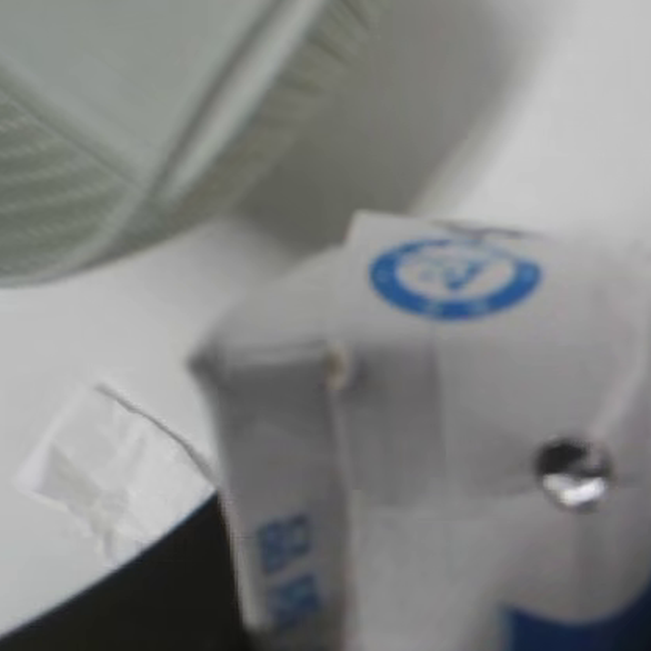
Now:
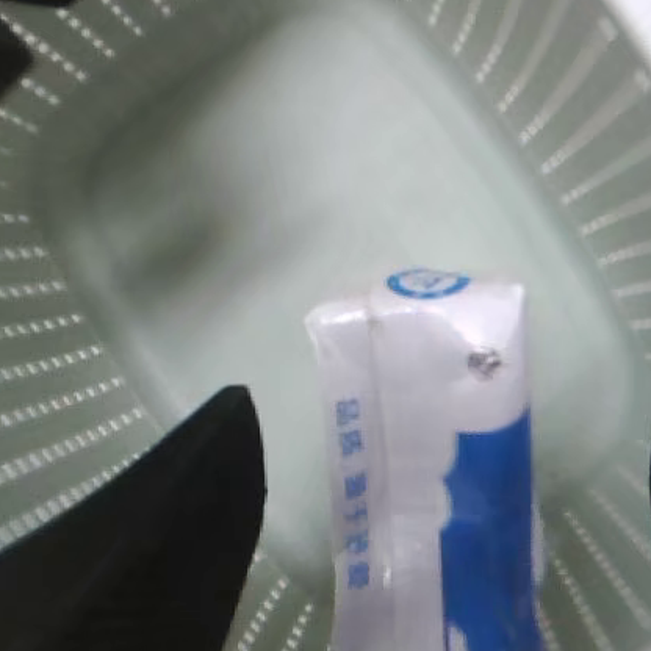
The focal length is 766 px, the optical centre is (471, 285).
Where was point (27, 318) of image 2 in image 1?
out of view
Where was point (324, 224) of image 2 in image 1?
out of view
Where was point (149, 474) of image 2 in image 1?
on the gripper
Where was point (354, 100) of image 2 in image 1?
out of view
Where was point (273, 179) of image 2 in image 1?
out of view
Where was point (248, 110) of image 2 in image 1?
out of view
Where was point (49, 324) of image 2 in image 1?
out of view
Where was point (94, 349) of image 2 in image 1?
out of view
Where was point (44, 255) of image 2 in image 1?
out of view
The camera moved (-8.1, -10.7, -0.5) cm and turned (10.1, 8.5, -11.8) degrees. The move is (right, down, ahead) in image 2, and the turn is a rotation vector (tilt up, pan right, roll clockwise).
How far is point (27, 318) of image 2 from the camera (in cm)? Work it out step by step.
In image 1: out of view, so can't triangulate
Estimated depth ≈ 25.2 cm
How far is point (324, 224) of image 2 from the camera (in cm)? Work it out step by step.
In image 1: out of view, so can't triangulate
Estimated depth ≈ 27.3 cm
